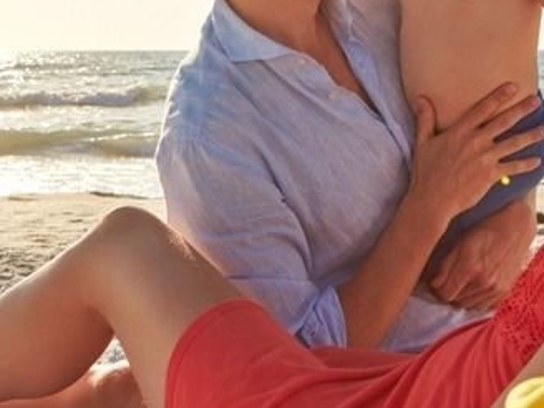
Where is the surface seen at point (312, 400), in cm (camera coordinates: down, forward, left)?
(34, 249, -7)

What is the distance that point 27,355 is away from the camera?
2934mm

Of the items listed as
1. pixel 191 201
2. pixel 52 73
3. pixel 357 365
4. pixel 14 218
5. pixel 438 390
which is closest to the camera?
pixel 438 390

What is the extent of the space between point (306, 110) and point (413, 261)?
0.47 metres

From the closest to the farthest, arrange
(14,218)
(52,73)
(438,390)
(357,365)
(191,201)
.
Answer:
(438,390) → (357,365) → (191,201) → (14,218) → (52,73)

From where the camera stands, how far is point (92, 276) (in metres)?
2.78

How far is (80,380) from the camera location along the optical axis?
324cm

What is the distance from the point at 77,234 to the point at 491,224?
276 inches

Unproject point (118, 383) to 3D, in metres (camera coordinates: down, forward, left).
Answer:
(0.40, 3.15, 0.34)

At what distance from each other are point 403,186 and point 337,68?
1.19 feet

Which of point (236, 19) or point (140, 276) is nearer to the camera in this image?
point (140, 276)

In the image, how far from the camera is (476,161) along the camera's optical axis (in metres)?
3.59

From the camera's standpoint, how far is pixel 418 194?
3.58 m

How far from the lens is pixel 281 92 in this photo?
11.7ft

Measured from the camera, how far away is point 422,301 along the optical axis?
12.4 ft

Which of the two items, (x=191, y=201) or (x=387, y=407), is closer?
(x=387, y=407)

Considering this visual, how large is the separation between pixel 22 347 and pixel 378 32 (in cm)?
153

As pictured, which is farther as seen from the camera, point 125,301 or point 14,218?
point 14,218

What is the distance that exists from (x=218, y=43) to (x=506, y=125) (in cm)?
80

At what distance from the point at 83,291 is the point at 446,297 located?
4.27ft

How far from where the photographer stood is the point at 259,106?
3.53m

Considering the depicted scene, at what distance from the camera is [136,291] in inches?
106

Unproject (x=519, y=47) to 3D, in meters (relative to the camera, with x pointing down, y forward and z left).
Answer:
(-0.45, 3.98, -0.71)
